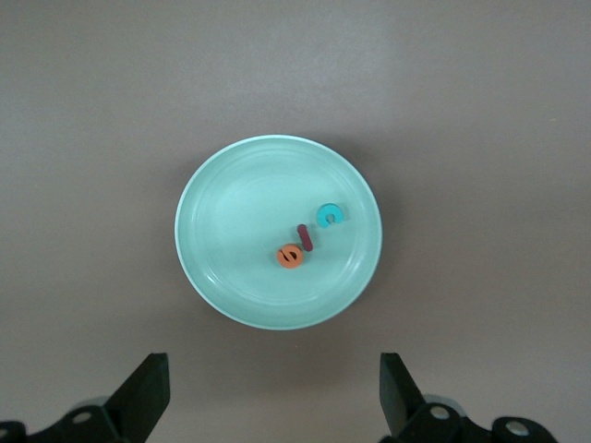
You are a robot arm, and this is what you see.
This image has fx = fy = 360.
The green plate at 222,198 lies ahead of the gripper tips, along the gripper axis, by 7.5 in.
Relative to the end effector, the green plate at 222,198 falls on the left.
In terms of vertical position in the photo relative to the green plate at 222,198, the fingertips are further down.
